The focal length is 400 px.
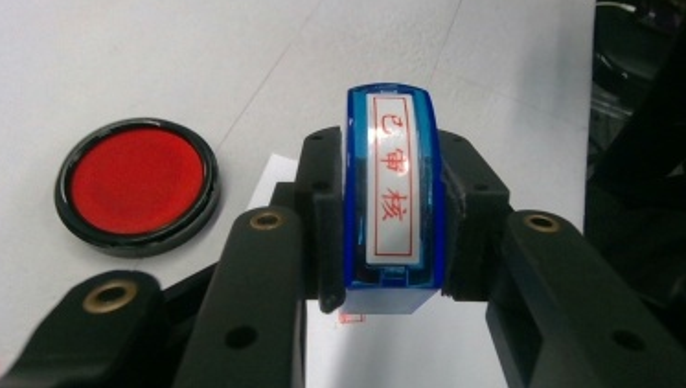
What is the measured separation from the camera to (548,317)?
0.196 feet

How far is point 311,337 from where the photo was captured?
0.17 m

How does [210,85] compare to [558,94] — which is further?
[558,94]

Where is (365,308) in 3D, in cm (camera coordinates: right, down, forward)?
(0.6, 3.1, 10.8)

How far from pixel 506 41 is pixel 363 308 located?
0.26 meters

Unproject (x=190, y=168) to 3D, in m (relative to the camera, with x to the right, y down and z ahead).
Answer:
(-0.072, -0.012, 0.190)

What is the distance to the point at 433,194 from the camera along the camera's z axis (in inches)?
3.76

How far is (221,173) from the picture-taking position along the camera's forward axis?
8.05 inches

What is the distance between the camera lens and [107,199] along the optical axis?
178 millimetres

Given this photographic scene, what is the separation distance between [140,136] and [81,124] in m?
0.04

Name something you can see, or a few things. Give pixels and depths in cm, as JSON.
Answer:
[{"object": "blue rectangular stamp", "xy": [392, 199], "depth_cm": 9.5}]

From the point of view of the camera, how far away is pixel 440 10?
296mm

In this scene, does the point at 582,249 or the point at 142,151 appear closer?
the point at 582,249

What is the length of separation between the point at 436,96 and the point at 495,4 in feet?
0.40

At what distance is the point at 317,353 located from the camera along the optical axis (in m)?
0.17

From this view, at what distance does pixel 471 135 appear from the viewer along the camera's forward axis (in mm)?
239

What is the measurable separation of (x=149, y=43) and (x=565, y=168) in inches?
10.28

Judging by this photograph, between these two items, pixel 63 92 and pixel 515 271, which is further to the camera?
pixel 63 92
